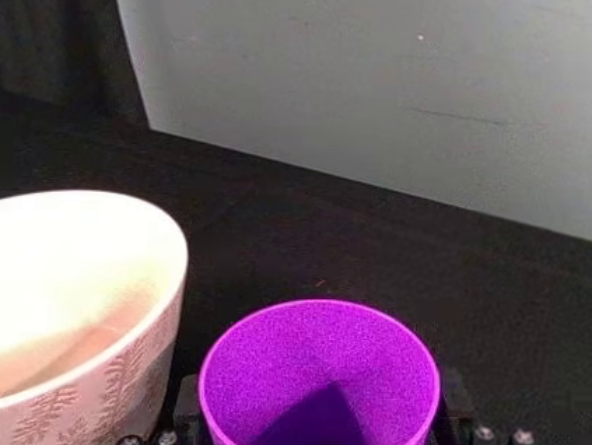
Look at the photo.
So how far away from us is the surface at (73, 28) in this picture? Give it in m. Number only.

0.798

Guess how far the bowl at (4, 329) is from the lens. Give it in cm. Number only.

26.1

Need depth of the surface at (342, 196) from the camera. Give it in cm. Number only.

40.1

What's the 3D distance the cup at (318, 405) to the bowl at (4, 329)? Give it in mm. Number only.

172

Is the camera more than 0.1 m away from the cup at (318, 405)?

yes

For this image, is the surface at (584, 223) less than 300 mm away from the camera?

no

